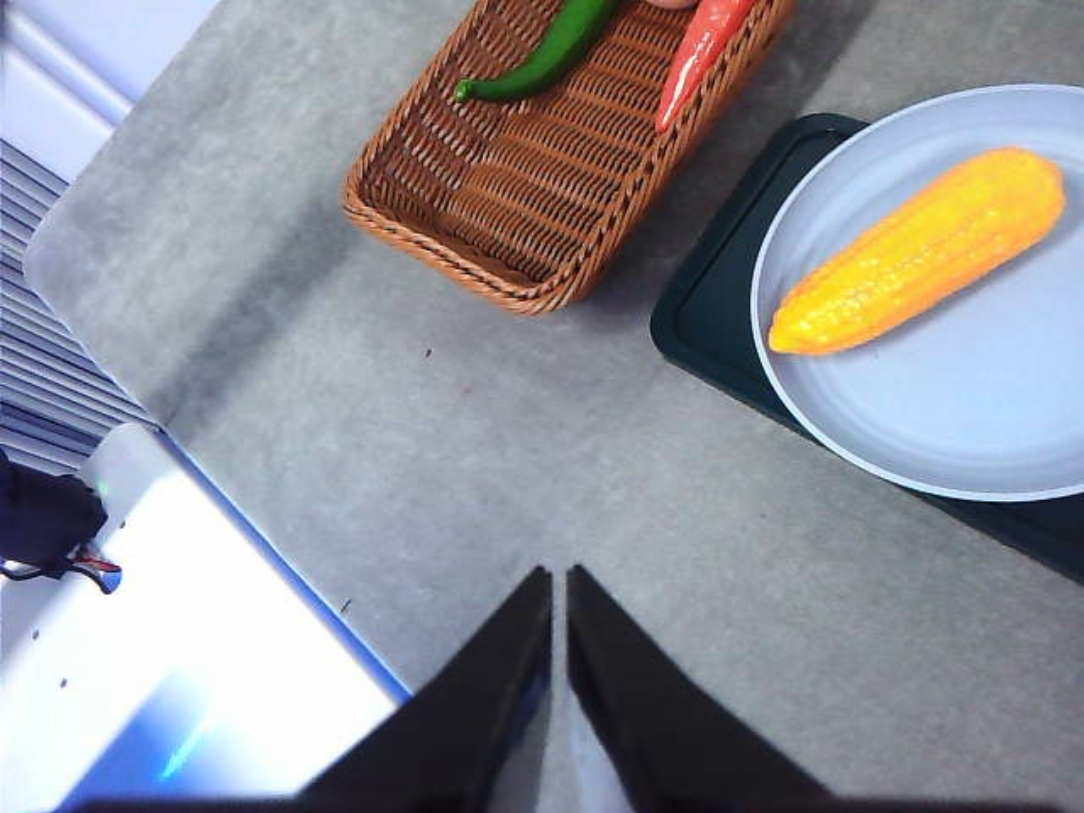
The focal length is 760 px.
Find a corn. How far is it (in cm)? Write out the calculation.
Location: (918, 249)
Edge pixels: (889, 216), (941, 300)
Span in pixels = √((941 - 889)² + (300 - 216)²) = 99 px
Real span ≈ 4.2 cm
Distance from the camera = focal length × real span / span in pixels = 760 × 4.2 / 99 = 32.2 cm
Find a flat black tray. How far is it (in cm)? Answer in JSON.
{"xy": [712, 322], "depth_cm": 40.4}
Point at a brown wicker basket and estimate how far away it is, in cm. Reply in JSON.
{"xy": [559, 144], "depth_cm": 48.2}
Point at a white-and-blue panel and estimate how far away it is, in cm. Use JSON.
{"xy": [153, 644], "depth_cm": 47.5}
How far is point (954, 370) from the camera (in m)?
0.341
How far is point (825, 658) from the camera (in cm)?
32.6
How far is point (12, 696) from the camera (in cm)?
50.7
